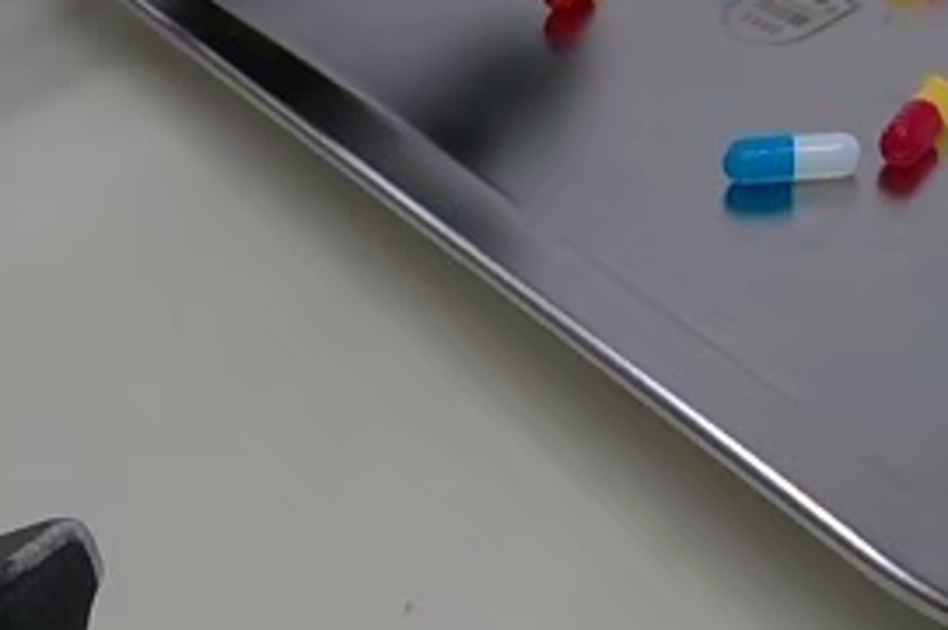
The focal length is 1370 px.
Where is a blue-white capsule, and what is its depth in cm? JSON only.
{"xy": [760, 155], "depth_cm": 22.0}
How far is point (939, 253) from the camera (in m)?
0.210
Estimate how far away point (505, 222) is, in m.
0.204
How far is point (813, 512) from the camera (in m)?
0.161
